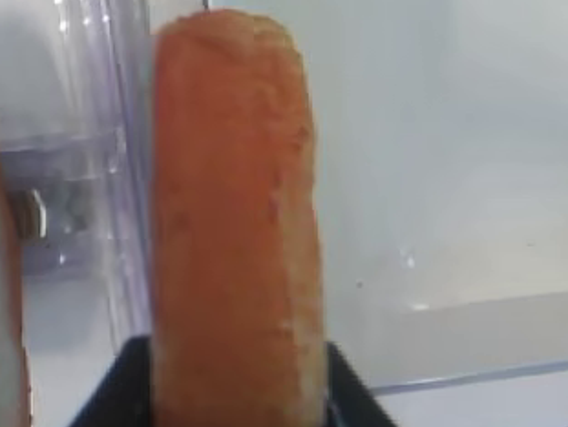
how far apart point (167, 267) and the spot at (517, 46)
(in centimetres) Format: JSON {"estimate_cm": 16.9}
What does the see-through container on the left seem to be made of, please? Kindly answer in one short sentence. It seems to be made of clear plastic.
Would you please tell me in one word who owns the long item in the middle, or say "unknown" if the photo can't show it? Unknown
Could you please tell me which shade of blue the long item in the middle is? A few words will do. It's orange, not blue.
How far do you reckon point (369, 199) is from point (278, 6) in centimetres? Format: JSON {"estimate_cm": 5.8}
